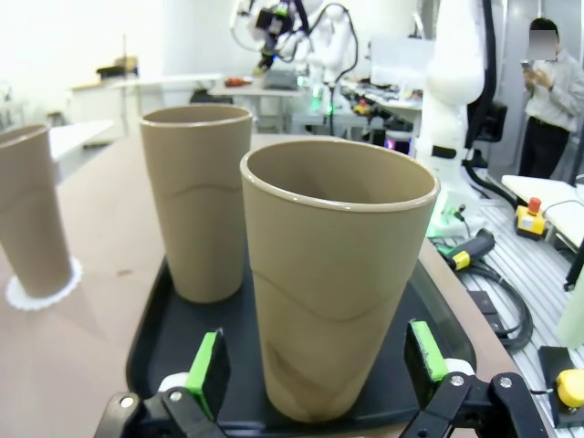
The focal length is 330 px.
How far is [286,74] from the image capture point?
201.9 cm

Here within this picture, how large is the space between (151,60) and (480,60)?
341.6cm

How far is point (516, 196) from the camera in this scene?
84.2 centimetres

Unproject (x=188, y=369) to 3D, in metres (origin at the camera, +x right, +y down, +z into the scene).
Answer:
(-0.077, 0.106, 0.219)

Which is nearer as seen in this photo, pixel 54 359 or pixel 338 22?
pixel 54 359

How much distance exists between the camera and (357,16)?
3.955m

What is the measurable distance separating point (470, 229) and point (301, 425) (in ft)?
2.123

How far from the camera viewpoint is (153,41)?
2911 millimetres

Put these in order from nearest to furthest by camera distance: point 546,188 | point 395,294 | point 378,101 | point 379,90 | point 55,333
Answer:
1. point 395,294
2. point 55,333
3. point 546,188
4. point 378,101
5. point 379,90

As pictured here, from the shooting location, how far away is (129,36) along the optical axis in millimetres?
3374

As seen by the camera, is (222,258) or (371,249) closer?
(371,249)

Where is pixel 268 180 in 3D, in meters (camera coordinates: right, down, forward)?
(-0.013, -0.022, 0.166)

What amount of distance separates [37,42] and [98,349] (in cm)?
520.3

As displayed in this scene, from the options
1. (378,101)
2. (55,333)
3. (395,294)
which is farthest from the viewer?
(378,101)

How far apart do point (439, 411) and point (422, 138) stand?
702 mm

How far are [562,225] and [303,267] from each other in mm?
880

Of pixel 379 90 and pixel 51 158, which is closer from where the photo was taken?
pixel 51 158

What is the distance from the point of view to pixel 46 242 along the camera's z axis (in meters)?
0.249

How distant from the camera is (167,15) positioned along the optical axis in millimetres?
2953

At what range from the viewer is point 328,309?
4.99 inches

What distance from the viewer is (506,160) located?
10.296ft

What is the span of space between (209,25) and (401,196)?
4.765 metres

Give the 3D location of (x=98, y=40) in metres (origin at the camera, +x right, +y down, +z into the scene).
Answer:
(-2.624, -2.449, 3.428)
